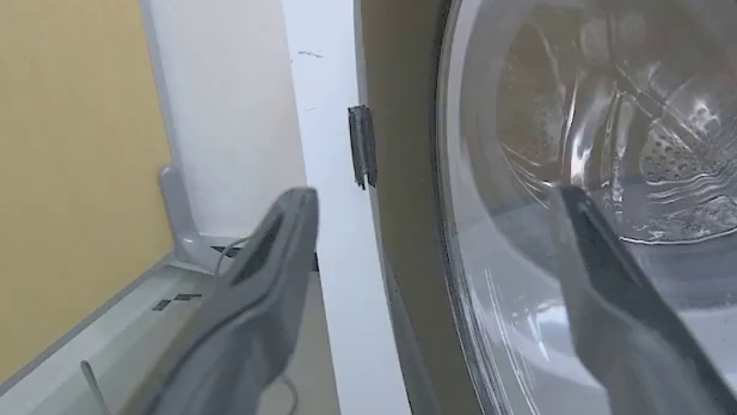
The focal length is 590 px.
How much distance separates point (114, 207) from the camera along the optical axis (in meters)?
1.048

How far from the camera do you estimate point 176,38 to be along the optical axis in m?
1.083

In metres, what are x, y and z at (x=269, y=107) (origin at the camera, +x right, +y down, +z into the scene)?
(-0.182, -0.184, 1.091)

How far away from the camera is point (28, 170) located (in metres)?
0.894

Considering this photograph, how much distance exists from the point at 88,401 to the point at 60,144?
15.71 inches

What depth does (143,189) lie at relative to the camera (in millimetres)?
1110

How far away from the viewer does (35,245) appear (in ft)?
3.016

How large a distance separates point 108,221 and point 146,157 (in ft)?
0.449

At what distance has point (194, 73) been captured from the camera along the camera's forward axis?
1.102 meters

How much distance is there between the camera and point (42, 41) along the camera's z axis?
890 millimetres

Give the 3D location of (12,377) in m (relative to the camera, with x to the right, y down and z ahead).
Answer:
(-0.508, 0.243, 0.906)

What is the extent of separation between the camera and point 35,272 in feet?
3.033

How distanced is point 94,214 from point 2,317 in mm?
202

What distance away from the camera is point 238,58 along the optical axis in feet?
3.495

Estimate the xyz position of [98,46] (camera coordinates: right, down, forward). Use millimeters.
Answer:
(-435, -261, 978)
